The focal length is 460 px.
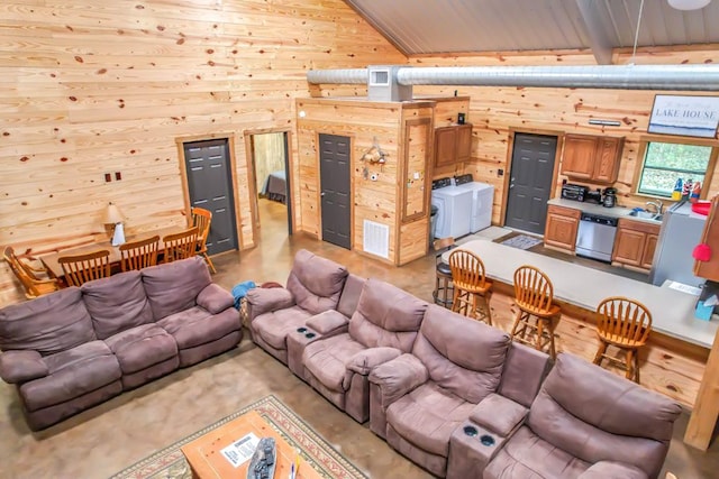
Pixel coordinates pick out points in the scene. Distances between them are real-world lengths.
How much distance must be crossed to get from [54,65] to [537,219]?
8.07m

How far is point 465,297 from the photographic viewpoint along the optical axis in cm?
562

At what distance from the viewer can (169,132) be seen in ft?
22.6

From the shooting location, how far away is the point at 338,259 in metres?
7.86

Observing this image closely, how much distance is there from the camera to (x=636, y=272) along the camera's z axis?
7.27 m

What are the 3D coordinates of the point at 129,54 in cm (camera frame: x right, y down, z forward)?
(-314, -253, 630)

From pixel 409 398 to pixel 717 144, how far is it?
5895 mm

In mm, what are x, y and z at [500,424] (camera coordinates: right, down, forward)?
(1009, 1327, 3301)

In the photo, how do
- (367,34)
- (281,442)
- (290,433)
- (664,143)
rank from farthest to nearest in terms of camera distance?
1. (367,34)
2. (664,143)
3. (290,433)
4. (281,442)

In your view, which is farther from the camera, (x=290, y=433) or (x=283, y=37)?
(x=283, y=37)

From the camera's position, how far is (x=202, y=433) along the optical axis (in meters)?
4.01

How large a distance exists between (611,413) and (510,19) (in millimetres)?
6294

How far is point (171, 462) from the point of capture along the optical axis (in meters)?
3.69

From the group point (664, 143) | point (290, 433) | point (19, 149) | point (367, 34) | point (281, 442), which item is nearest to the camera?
point (281, 442)

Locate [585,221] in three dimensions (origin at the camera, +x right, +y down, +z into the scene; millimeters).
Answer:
(3753, -298, 7645)

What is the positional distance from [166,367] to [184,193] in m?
3.38

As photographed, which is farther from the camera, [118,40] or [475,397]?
[118,40]

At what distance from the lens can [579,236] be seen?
25.6ft

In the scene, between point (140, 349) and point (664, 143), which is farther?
point (664, 143)

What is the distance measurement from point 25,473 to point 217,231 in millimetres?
4684

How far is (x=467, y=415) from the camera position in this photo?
3549 millimetres

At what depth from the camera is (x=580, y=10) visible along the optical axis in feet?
19.9

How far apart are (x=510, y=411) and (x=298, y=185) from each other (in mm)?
6315
